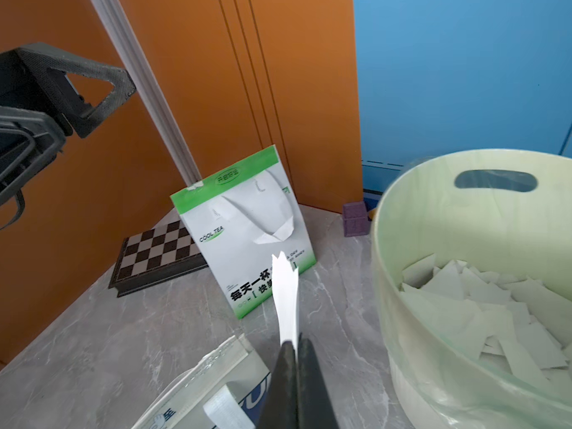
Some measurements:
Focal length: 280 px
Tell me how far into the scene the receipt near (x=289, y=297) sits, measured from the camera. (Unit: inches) About 4.5 inches.
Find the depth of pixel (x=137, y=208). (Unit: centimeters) Close to 87.4 centimeters.
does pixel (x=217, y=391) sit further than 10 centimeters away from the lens yes
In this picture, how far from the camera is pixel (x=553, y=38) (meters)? Roughly 0.342 meters from the viewpoint.
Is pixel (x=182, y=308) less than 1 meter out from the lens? yes
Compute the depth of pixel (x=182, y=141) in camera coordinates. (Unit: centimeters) About 91.7 centimeters.
